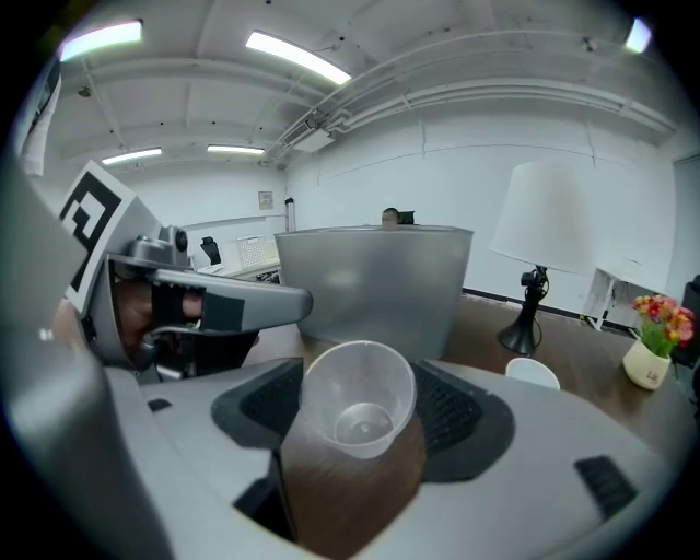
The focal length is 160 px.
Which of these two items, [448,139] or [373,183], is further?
[373,183]

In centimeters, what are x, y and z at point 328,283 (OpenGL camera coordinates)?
(-5.1, -0.5, -26.7)

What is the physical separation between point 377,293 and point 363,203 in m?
3.11

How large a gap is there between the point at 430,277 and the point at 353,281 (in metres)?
0.11

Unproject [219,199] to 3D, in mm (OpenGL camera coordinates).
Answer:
(-3595, 2083, -3203)

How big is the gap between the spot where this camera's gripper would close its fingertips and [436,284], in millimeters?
155

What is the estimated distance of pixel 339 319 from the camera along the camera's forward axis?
0.955ft

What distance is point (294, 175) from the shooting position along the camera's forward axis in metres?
4.13

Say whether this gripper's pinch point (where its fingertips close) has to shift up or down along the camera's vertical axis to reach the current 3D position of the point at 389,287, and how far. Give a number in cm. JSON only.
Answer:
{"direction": "up", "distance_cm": 4.4}

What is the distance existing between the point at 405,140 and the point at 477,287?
8.321 feet

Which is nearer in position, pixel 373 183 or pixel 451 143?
pixel 451 143

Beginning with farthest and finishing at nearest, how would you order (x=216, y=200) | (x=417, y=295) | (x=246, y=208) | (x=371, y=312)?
(x=246, y=208) → (x=216, y=200) → (x=371, y=312) → (x=417, y=295)

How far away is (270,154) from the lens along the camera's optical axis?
3.45 meters

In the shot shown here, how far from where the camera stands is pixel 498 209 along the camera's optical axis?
164.3 centimetres

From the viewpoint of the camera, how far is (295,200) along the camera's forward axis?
437.9 cm

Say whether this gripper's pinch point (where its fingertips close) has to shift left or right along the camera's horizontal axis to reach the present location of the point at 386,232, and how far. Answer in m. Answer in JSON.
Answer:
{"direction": "right", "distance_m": 0.041}

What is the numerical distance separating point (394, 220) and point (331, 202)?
246.9cm

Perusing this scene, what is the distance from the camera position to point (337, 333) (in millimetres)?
308

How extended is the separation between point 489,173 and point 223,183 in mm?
5544

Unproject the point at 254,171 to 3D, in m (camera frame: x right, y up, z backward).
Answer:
(-2.975, 3.100, -3.670)

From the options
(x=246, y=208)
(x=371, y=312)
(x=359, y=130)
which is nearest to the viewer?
(x=371, y=312)

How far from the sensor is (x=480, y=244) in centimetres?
192.5

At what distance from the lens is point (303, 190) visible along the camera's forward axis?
4044 millimetres

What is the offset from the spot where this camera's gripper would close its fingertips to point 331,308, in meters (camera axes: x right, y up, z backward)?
(-0.042, 0.003, -0.181)

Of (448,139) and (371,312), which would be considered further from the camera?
(448,139)

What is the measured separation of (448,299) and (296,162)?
5.36m

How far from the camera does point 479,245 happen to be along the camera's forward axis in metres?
1.94
